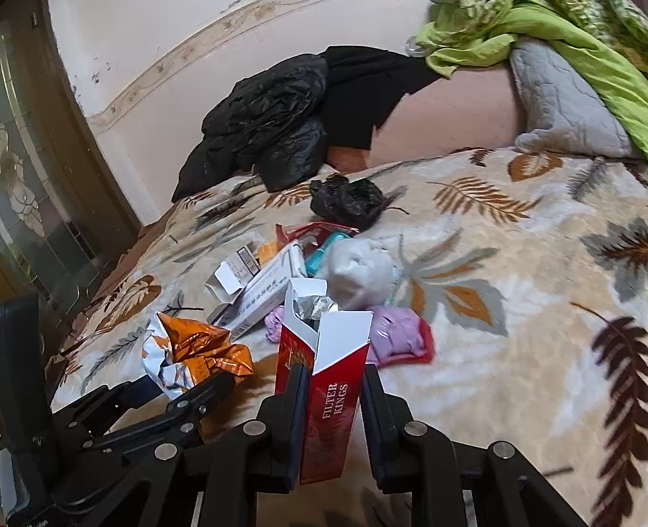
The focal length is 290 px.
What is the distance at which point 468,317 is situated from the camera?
205mm

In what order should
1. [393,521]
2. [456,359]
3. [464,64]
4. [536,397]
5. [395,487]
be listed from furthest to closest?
[464,64] → [456,359] → [536,397] → [393,521] → [395,487]

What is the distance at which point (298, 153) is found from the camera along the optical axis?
1.923 feet

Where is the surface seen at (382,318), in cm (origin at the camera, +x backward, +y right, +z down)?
(-17.4, 3.6, 3.3)

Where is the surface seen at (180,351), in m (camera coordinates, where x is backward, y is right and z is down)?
(-0.161, -0.090, 0.053)

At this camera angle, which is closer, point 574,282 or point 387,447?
point 387,447

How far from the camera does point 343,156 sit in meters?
0.627

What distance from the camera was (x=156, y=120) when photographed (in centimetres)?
88.9

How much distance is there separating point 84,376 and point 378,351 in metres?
0.425

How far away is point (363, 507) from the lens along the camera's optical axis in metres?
0.115

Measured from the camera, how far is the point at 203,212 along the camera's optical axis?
634 millimetres

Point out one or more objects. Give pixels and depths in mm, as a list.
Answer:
- red pack [326,396]: 102 mm
- black bag [345,201]: 341 mm

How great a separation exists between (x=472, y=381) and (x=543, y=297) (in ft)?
0.339

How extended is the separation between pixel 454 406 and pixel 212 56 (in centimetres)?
108.8

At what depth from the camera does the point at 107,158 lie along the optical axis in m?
0.912

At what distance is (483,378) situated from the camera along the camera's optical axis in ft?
0.516

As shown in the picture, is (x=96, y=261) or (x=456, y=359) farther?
(x=96, y=261)

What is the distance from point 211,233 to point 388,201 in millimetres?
337
